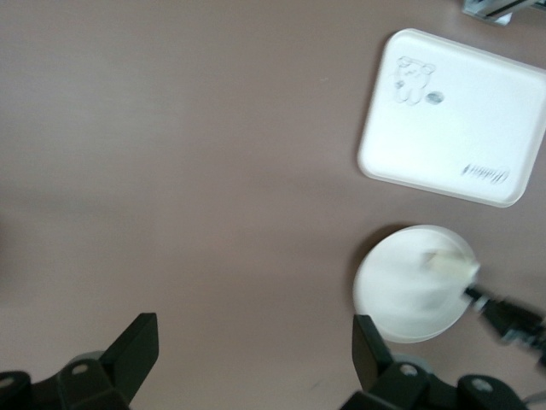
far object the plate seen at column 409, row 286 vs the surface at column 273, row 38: the plate seen at column 409, row 286
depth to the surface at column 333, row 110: 49.4 cm
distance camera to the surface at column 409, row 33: 48.5 cm
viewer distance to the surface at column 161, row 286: 50.2 cm
